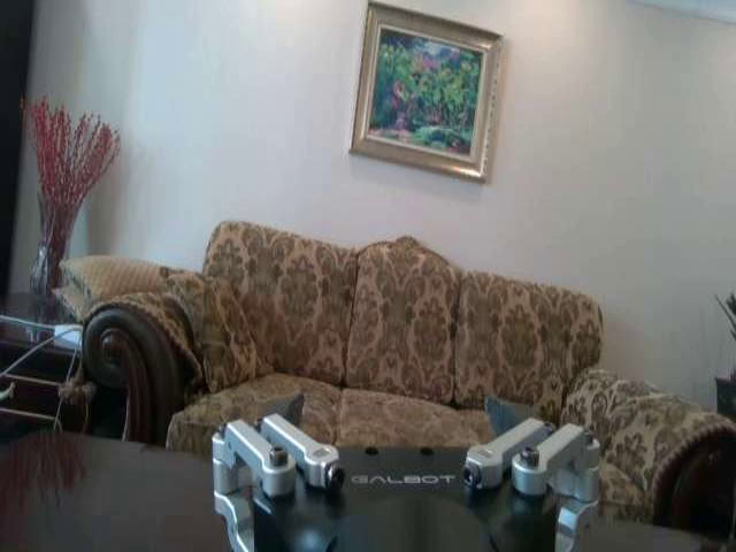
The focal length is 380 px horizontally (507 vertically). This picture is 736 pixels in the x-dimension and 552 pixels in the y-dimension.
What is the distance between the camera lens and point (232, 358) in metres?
1.412

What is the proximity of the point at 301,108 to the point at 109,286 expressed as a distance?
1.177 m

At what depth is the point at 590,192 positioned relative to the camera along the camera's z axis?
2224mm

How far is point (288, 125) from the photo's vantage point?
6.965 feet

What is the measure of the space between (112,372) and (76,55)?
1.633m

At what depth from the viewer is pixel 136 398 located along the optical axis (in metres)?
1.201

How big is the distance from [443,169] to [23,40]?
2.310 metres

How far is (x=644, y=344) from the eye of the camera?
2236 millimetres

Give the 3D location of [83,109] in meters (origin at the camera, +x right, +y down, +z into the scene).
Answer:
(-1.611, -0.716, 2.059)

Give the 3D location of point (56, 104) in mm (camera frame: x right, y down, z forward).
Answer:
(-1748, -735, 2049)

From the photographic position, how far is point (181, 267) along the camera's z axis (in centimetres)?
205.4

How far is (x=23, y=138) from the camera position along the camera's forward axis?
2020mm

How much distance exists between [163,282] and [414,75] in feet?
5.079

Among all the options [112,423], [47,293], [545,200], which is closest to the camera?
[112,423]

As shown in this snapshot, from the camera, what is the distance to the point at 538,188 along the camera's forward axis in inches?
86.91

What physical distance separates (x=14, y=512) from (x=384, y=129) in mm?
1926

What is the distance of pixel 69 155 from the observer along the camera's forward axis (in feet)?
6.236

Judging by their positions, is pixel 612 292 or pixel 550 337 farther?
pixel 612 292

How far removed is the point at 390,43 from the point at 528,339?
1.430 metres

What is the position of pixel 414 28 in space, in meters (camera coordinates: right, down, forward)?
(0.237, -1.085, 2.128)

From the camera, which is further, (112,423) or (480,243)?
(480,243)

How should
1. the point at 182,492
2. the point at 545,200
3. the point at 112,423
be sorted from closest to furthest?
1. the point at 182,492
2. the point at 112,423
3. the point at 545,200

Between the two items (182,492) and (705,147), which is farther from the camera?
(705,147)
